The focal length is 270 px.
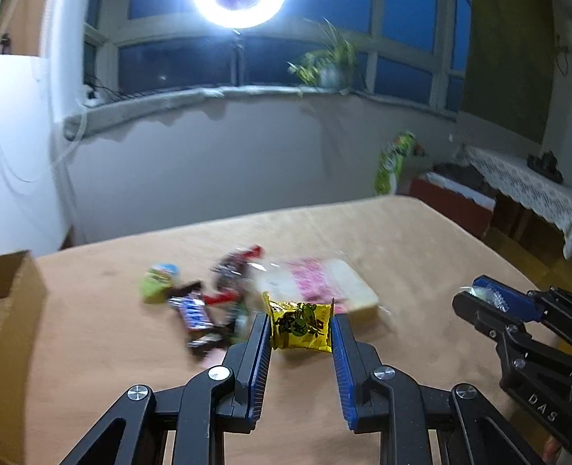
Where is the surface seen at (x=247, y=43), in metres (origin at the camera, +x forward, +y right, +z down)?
(1.236, -0.228, -1.047)

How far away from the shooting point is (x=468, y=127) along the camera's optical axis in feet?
3.351

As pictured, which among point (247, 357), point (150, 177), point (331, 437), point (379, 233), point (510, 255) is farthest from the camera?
point (510, 255)

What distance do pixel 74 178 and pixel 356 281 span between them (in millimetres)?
798

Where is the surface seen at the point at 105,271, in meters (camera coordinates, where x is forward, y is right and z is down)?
(0.299, -0.237, 0.046)

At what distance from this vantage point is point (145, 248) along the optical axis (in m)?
0.346

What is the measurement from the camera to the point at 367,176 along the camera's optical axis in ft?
3.386

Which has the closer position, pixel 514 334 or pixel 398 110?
pixel 514 334

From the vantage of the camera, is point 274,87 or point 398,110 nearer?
point 274,87

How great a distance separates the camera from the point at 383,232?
1.343 ft

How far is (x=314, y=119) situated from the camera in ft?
2.718

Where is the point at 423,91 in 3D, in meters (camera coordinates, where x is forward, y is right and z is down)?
(1.758, 1.066, -1.150)

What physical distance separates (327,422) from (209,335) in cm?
12.4

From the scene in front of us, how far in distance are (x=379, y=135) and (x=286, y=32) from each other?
922 mm

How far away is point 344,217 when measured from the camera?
1.451ft

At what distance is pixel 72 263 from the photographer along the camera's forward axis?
0.306 meters

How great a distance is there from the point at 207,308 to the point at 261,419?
0.388ft

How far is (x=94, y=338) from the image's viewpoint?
0.211 m

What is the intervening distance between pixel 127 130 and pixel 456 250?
81.3cm

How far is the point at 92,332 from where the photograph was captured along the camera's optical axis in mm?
216

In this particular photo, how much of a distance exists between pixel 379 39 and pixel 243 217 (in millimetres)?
1794

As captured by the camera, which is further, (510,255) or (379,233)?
(510,255)

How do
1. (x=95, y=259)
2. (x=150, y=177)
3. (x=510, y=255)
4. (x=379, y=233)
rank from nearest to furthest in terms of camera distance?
(x=95, y=259) → (x=379, y=233) → (x=150, y=177) → (x=510, y=255)
